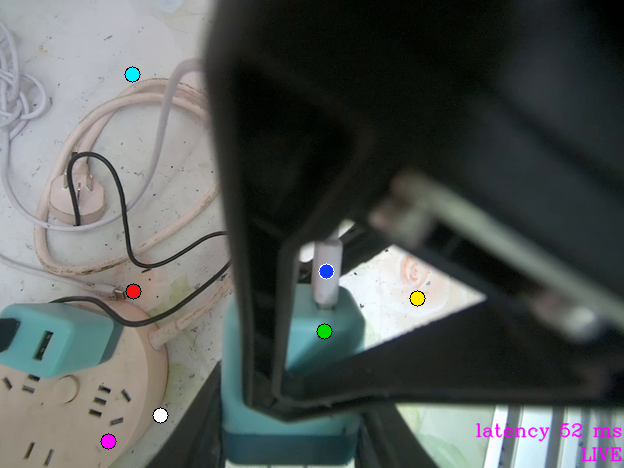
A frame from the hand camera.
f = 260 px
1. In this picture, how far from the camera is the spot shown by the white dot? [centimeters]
18.3 cm
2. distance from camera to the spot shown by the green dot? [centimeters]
7.0 cm
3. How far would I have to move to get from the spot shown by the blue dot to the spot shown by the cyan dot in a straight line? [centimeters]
29.1 cm
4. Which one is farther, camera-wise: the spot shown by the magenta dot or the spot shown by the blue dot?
the spot shown by the magenta dot
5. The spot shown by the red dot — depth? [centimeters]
19.8 cm
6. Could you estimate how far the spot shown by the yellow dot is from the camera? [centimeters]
21.7 cm
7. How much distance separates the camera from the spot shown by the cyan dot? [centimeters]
24.1 cm
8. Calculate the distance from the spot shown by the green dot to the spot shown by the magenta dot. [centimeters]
17.7 cm
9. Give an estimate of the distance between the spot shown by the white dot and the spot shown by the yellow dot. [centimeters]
20.8 cm
